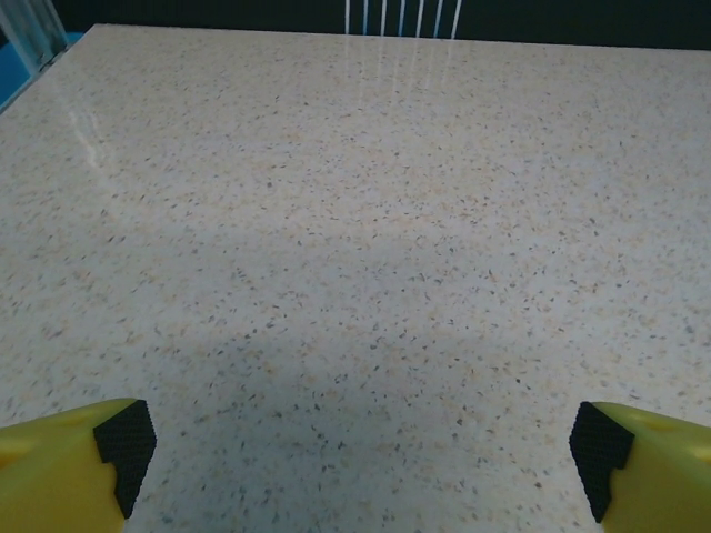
farthest of pixel (x=561, y=310) and pixel (x=76, y=96)	pixel (x=76, y=96)
pixel (x=310, y=228) depth (from camera)	265 mm
depth reading for pixel (x=106, y=26)	449 mm
pixel (x=82, y=96) z distance from camera	357 mm
pixel (x=626, y=43) z distance from camera	449 mm
estimated depth of pixel (x=392, y=322)	223 mm
